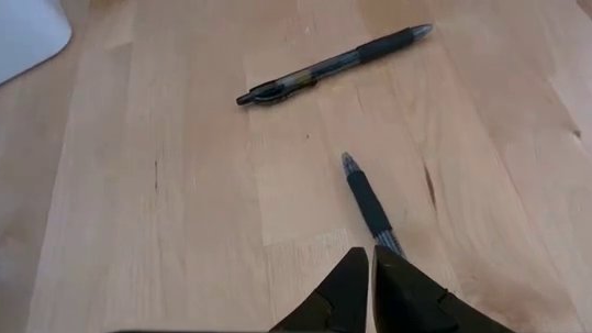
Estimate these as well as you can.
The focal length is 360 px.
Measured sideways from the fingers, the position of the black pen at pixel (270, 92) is 5 cm to the left.
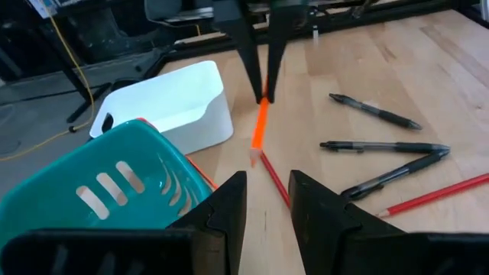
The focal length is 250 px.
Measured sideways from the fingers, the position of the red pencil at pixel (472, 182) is 22 cm to the right.
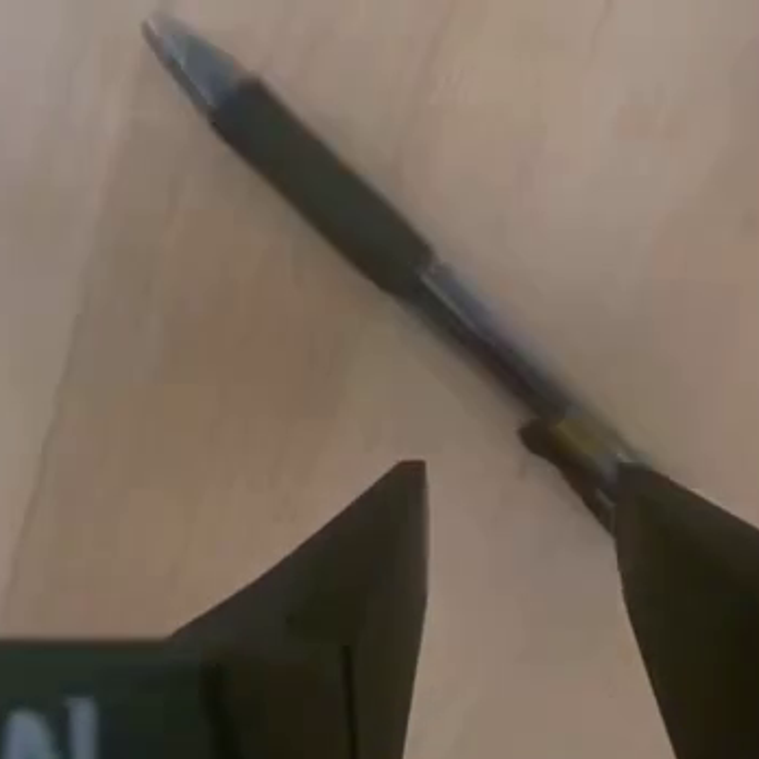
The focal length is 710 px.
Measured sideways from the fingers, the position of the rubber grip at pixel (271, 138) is 4 cm to the left.
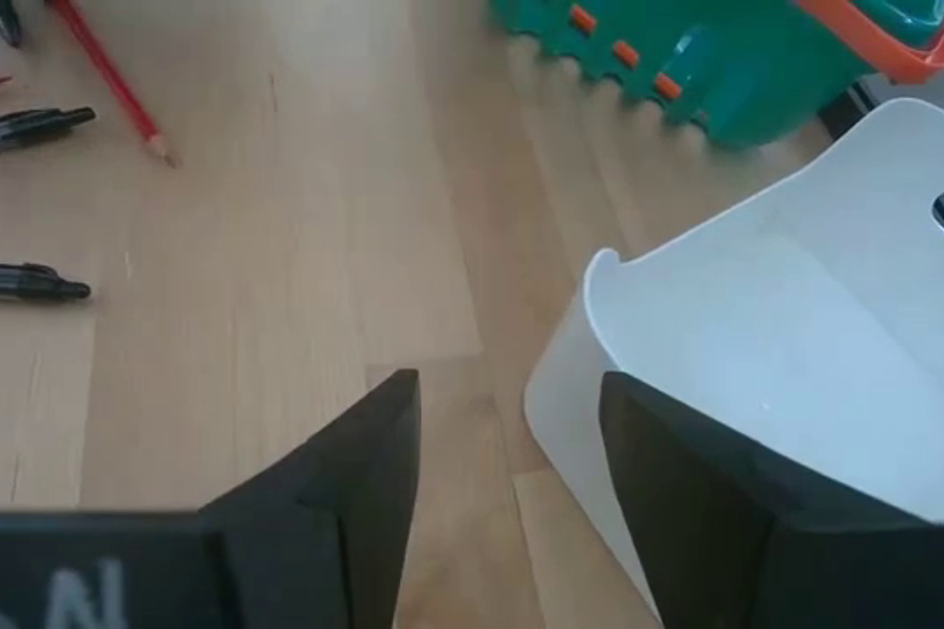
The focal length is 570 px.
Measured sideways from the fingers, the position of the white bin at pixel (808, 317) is 16 cm to the right.
